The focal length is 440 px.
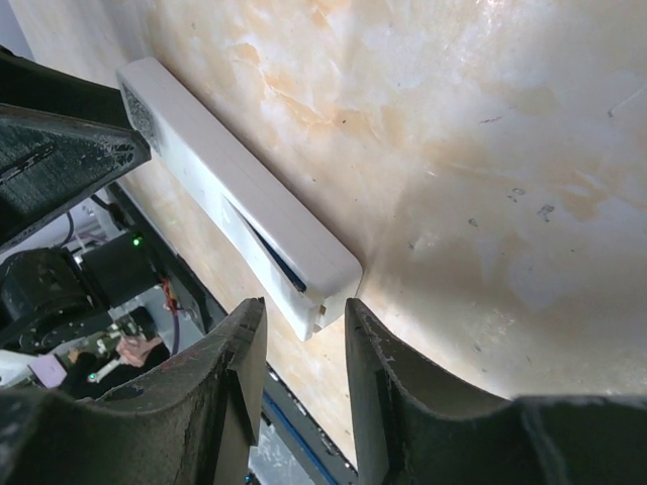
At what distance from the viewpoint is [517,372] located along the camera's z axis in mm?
121

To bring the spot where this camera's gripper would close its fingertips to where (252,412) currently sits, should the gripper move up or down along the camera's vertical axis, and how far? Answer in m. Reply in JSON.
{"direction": "down", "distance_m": 0.023}

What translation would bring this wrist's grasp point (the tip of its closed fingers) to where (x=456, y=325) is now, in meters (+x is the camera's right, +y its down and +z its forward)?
(0.047, 0.004, -0.017)

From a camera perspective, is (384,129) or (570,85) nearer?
(570,85)

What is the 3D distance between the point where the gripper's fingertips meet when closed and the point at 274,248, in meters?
0.022

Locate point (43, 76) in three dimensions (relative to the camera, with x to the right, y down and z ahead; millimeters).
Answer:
(-141, -84, 216)

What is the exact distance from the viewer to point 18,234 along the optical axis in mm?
182

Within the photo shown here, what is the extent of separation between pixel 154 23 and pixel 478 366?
0.625 feet

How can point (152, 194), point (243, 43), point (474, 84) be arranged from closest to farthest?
point (474, 84) < point (243, 43) < point (152, 194)

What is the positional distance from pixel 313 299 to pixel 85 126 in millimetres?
116

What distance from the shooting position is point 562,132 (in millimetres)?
79

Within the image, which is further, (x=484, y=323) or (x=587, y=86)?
(x=484, y=323)

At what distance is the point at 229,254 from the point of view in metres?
0.274

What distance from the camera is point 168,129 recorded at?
0.181 m

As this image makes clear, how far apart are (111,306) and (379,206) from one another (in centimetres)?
36.6

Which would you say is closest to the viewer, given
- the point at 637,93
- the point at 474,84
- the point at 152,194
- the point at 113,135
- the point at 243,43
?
the point at 637,93

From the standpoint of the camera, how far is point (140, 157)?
0.182m

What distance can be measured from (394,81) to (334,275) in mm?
65

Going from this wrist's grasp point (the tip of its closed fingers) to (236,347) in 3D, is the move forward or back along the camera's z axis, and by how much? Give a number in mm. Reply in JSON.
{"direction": "back", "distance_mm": 51}

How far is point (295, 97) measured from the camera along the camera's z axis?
0.450 ft

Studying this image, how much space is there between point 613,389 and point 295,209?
0.347ft

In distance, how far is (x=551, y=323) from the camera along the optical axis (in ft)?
0.338

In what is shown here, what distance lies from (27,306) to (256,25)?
13.24 inches

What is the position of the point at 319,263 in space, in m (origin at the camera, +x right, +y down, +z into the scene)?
(-0.001, 0.007, 0.146)

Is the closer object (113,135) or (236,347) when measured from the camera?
(236,347)

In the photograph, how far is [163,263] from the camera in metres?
0.418

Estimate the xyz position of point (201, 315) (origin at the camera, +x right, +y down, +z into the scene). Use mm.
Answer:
(-114, 69, 406)
